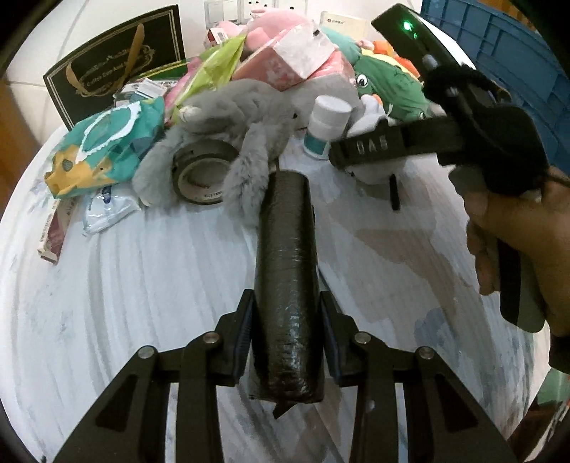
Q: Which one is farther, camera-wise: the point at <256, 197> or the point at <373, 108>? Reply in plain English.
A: The point at <373, 108> is further away.
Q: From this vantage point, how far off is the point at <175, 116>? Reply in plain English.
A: Looks like 6.2 in.
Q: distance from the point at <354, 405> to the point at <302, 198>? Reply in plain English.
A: That's roughly 5.7 in.
